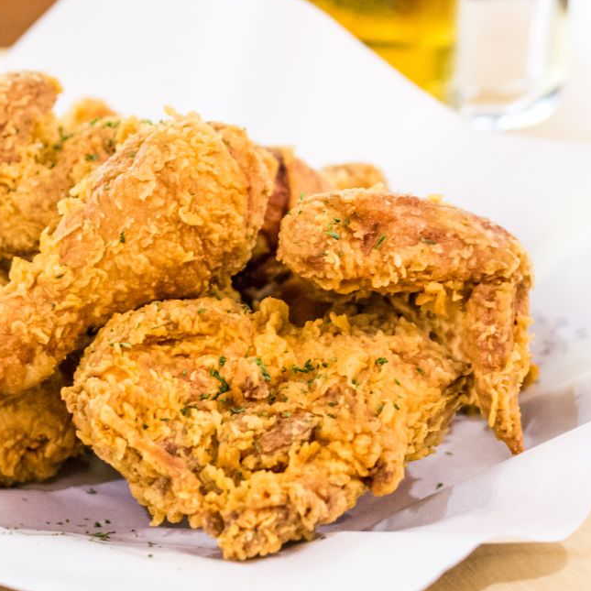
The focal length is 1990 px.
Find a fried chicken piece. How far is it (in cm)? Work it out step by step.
Location: (259, 414)
Edges: (73, 417), (462, 402)
Size in pixels = √((462 − 73)² + (417 − 402)²) = 389 px
Real size ≈ 9.7 cm
Distance from the camera = focal length × real size / size in pixels = 1990 × 9.7 / 389 = 49.6 cm
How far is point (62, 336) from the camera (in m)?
0.512
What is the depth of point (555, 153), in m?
0.607
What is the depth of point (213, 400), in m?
0.496
